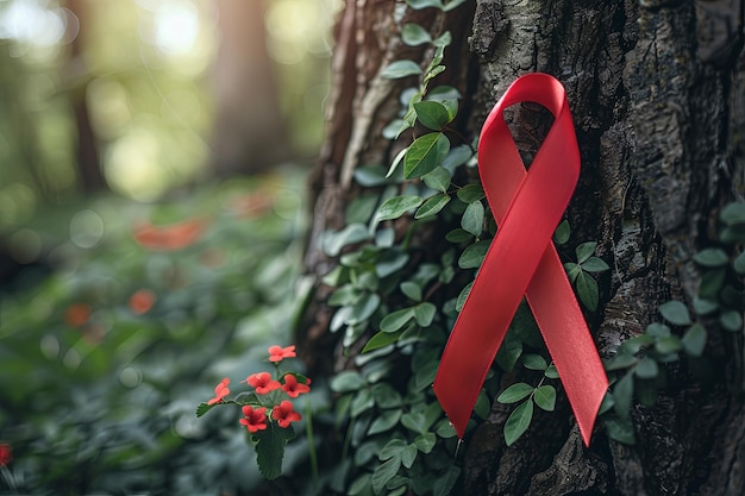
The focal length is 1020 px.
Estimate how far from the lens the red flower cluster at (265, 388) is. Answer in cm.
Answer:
Somewhere near 40.8 centimetres.
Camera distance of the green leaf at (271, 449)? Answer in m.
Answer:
I'd estimate 0.408 metres.
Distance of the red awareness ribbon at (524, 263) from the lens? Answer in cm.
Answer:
I'd estimate 37.3 centimetres.
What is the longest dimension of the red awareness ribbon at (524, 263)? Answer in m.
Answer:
Roughly 0.136 metres.
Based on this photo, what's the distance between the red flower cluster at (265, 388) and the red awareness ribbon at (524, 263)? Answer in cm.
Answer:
Just about 11.6 centimetres.
